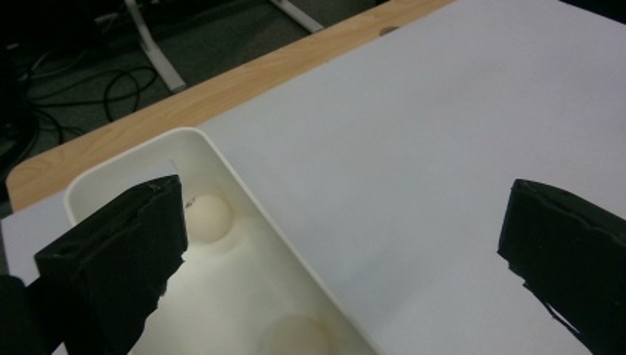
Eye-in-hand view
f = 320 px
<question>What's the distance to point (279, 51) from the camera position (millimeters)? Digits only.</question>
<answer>500</answer>
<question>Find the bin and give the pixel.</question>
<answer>(251, 259)</answer>
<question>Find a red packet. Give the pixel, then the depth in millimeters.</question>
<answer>Not visible</answer>
